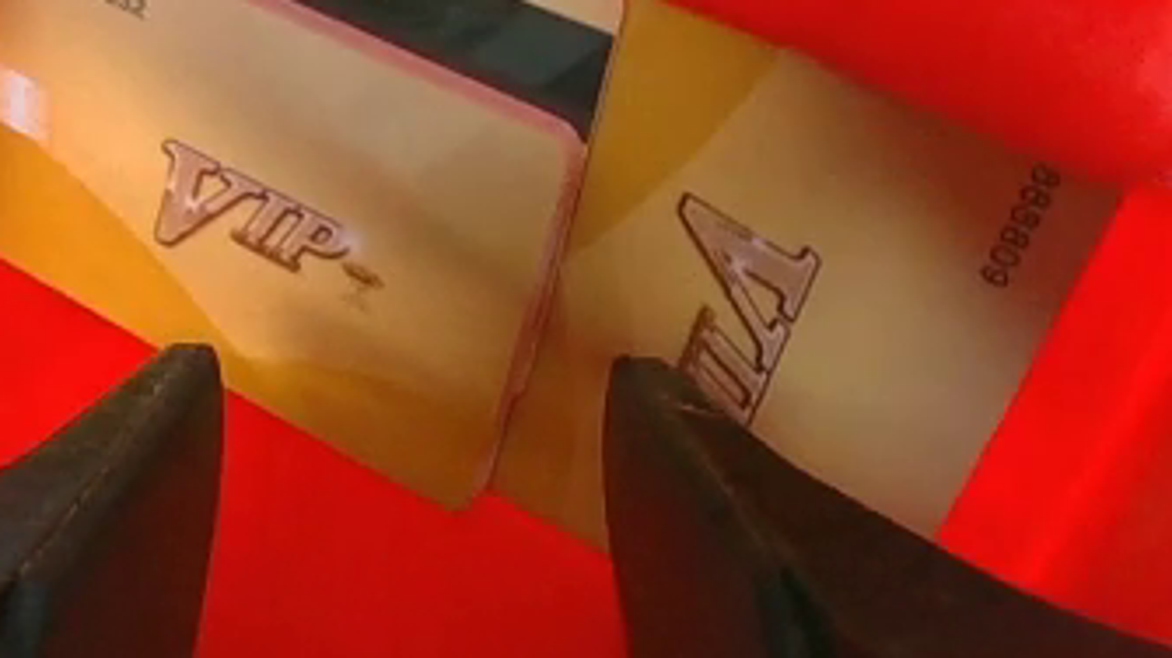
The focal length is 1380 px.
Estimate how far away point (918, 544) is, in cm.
9.3
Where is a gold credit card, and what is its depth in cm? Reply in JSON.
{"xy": [851, 267], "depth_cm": 13.3}
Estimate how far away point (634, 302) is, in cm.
14.6
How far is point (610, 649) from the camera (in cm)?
16.5
